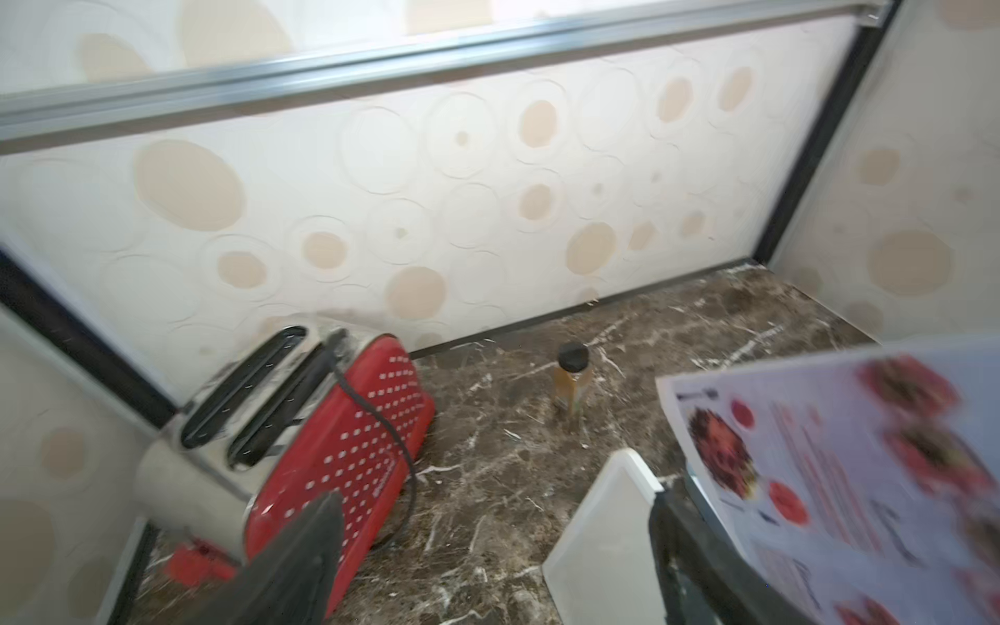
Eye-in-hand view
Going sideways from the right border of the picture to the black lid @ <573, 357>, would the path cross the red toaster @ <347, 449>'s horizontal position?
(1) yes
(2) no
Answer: 2
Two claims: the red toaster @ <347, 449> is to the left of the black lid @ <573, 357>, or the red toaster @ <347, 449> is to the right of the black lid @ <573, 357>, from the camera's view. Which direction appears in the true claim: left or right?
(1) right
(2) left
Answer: 2
